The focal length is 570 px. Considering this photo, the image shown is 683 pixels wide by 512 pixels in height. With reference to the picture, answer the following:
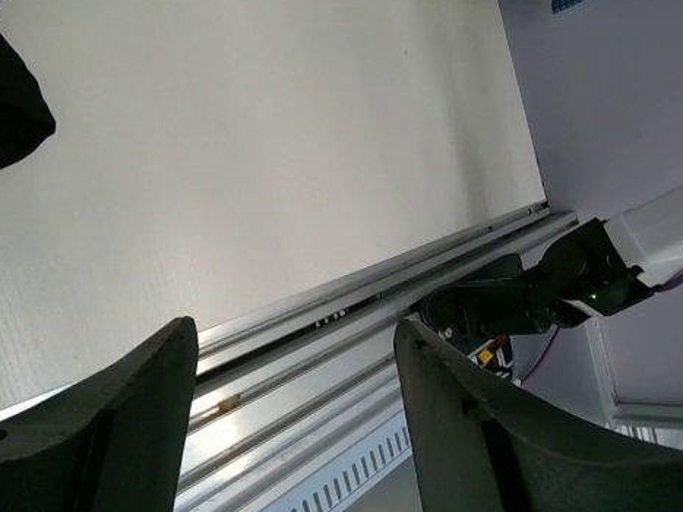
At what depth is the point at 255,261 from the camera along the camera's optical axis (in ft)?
1.311

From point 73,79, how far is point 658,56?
2.216ft

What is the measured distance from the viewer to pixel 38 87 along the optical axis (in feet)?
1.002

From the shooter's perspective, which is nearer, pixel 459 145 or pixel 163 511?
pixel 163 511

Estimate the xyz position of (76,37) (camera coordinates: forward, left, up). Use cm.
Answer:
(32.5, 15.5, 12.8)

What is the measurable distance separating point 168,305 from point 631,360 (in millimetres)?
699

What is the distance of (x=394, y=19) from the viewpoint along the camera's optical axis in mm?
566

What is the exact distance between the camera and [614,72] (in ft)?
2.428

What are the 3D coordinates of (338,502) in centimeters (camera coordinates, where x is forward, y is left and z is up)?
(42.2, 0.2, -18.4)

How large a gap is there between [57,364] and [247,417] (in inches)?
5.14

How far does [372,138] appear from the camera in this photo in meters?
0.514

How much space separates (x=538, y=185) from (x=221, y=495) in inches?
22.74

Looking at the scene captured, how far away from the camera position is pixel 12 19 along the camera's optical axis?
0.980 feet

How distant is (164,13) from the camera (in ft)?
1.216

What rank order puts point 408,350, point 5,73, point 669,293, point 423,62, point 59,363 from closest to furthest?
point 408,350
point 5,73
point 59,363
point 423,62
point 669,293

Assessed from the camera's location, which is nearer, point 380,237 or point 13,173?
point 13,173

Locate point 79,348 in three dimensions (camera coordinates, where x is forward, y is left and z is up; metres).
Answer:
(0.302, 0.143, -0.051)

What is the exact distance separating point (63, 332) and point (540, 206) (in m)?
0.656

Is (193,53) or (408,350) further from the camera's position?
(193,53)

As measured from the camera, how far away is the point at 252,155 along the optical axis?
41.0cm

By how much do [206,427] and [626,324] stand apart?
2.151 ft

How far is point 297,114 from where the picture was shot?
1.472 feet

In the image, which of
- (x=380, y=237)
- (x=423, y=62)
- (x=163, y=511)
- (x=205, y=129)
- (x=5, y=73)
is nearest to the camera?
(x=163, y=511)
